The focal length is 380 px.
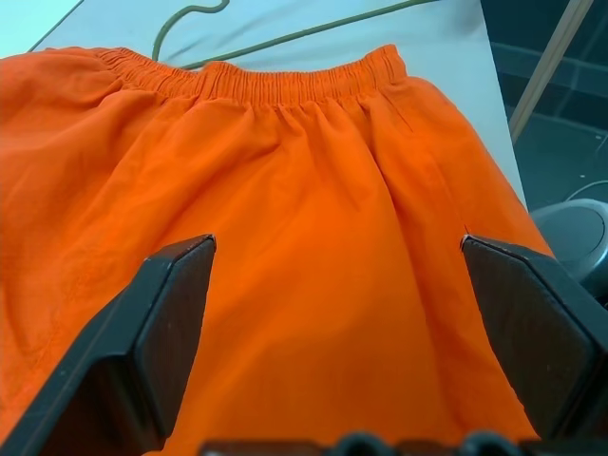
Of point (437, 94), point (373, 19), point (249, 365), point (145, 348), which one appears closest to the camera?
point (145, 348)

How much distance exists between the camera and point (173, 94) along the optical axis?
0.238m

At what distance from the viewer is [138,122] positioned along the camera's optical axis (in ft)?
0.733

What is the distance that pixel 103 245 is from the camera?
175 mm

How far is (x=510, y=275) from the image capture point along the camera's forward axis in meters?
0.082

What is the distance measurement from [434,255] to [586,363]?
0.105m

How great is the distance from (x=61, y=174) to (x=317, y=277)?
0.142 m

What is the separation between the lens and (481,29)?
29.9 cm

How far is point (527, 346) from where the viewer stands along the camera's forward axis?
76 millimetres

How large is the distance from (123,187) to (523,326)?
184 mm

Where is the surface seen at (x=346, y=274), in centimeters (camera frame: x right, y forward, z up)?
(1.9, 16.3, -2.0)

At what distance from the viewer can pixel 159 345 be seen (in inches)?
2.63

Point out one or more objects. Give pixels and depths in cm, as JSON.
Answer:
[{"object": "gathered waistband", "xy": [276, 80], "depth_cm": 24.4}]

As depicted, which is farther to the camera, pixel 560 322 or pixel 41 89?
pixel 41 89

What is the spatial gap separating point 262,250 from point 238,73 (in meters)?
0.130

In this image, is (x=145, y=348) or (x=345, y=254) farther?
(x=345, y=254)

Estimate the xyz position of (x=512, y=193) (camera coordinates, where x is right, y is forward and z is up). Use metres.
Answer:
(0.100, 0.179, 0.017)

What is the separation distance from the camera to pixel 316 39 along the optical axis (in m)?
0.304
